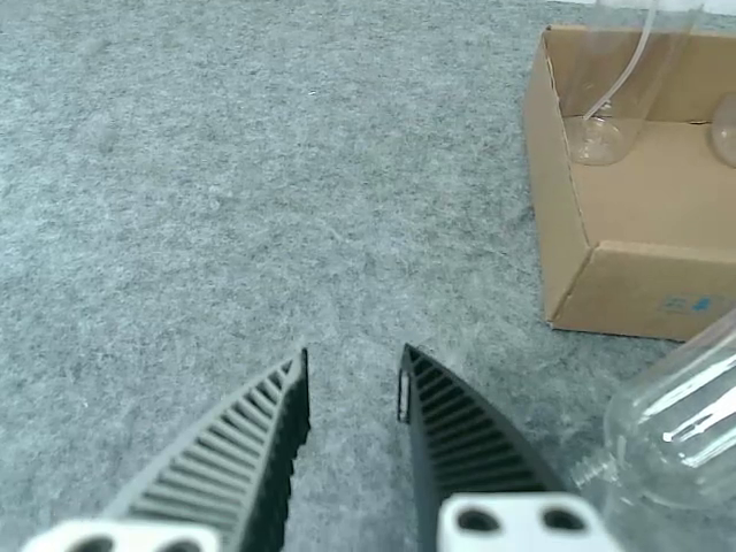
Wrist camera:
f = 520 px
> 10 centimetres — is the box at (621,230) closer than that to the camera?
no
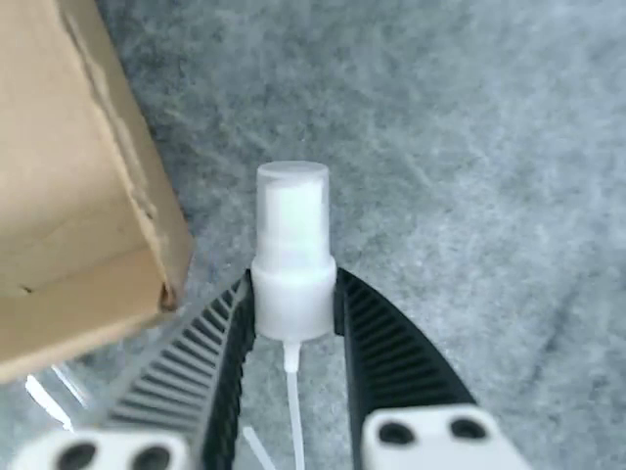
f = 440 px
> 30 centimetres — is pixel (468,342) closer than that to the camera?
yes
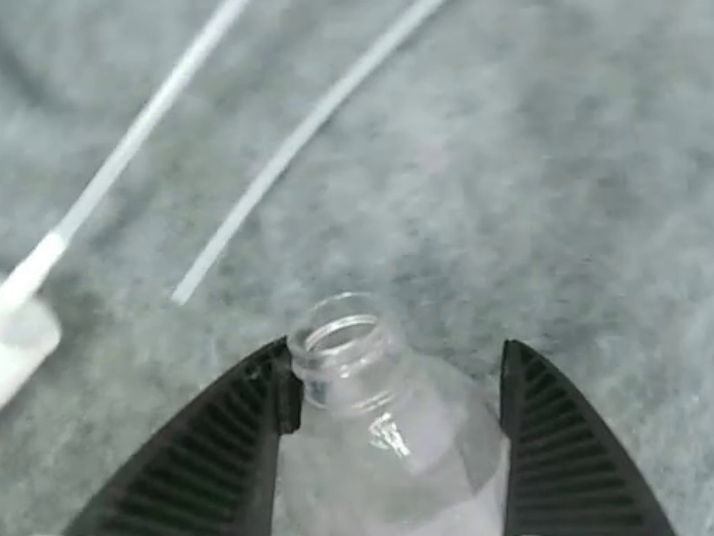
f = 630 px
> 10 centimetres — is pixel (200,0) closer than that to the camera?
no
